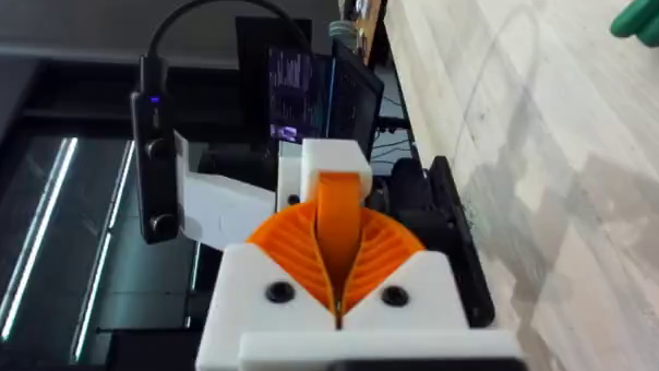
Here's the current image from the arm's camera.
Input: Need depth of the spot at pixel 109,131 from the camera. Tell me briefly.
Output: 3166 mm from the camera.
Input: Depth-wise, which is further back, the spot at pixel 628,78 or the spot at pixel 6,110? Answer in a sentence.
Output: It would be the spot at pixel 6,110.
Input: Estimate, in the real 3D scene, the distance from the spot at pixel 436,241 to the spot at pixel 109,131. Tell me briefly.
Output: Close to 3363 mm.
